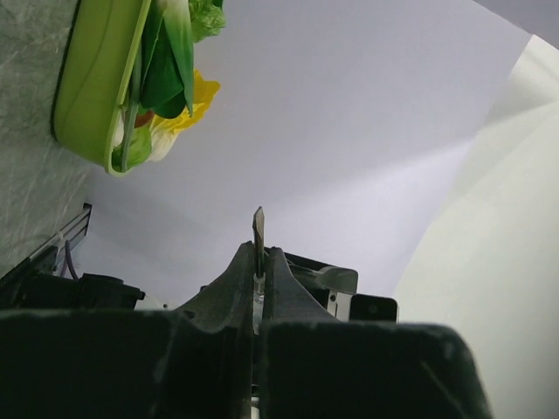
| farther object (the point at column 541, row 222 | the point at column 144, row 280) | point at column 541, row 222 |
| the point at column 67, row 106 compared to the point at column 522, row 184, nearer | point at column 67, row 106 |
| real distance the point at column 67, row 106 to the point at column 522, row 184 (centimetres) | 116 |
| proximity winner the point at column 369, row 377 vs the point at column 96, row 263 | point at column 369, row 377 |
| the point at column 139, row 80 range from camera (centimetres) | 42 |
